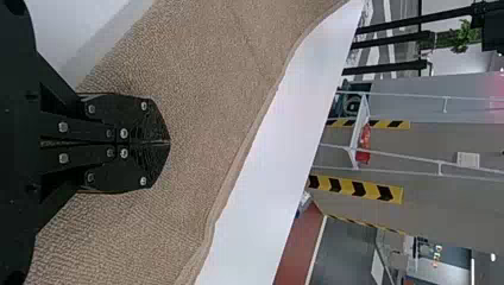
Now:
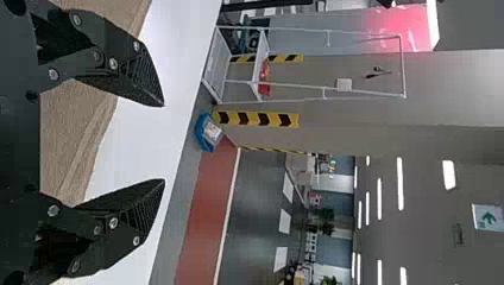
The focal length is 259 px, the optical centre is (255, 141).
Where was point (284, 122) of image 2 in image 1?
[384, 196]
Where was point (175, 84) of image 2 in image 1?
[288, 166]
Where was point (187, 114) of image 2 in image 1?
[296, 201]
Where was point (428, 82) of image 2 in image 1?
out of view
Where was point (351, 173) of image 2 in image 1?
[465, 266]
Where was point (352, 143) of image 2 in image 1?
[481, 235]
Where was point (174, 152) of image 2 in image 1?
[276, 251]
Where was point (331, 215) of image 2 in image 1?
out of view
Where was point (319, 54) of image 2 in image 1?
[431, 121]
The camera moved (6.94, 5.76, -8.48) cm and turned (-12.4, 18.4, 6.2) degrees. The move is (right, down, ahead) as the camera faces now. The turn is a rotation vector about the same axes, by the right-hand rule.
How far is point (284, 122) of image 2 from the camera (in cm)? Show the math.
Match in image 1: (384, 196)
Lens distortion: small
Without the rotation = (384, 196) rotated by (12.4, -18.4, -6.2) degrees = (292, 128)
Parallax in x = 292 − 284 = 8 px, too small to triangulate
Depth ≈ 221.7 cm
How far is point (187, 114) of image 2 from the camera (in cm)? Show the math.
Match in image 1: (296, 201)
Lens distortion: small
Without the rotation = (296, 201) rotated by (12.4, -18.4, -6.2) degrees = (215, 143)
Parallax in y = 143 − 114 = 29 px
Pixels from centre = 143 − 141 = 2 px
Depth = (focal length × move down − pixels from centre × move ahead) / parallax = (259 × 5.76 − 2 × (-8.48)) / 29 = (1491.84 − (-16.96)) / 29 = 1508.8 / 29 = 52.0 cm
